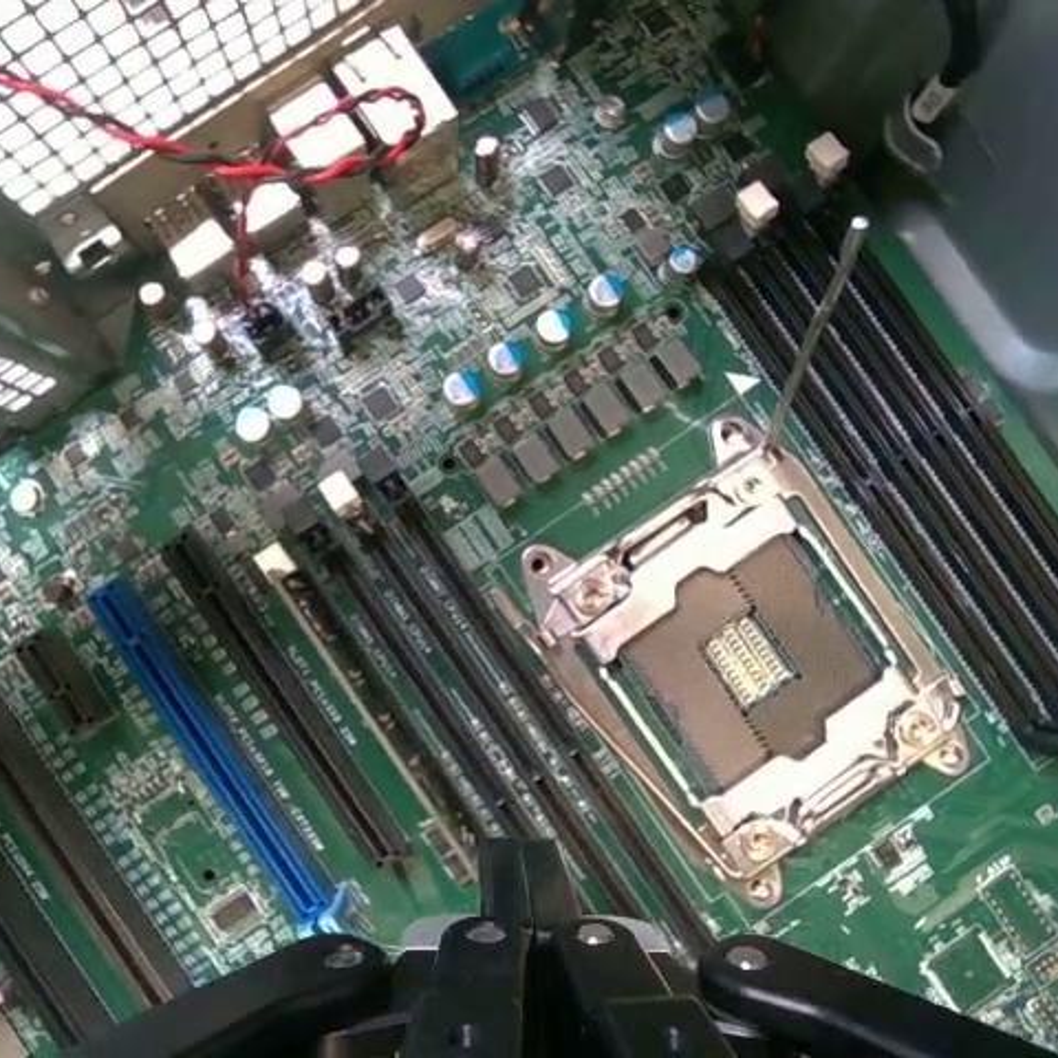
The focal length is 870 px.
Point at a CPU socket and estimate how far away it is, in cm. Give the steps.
Location: (774, 684)
Edges: (648, 518), (852, 808)
Apparent size = sqrt((852 - 648)^2 + (808 - 518)^2) = 355 px
Physical size ≈ 8.4 cm
Distance from the camera = focal length * physical size / apparent size = 870 * 8.4 / 355 = 20.6 cm
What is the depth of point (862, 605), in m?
0.211
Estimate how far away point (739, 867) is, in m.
0.204
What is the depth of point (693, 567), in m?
0.206
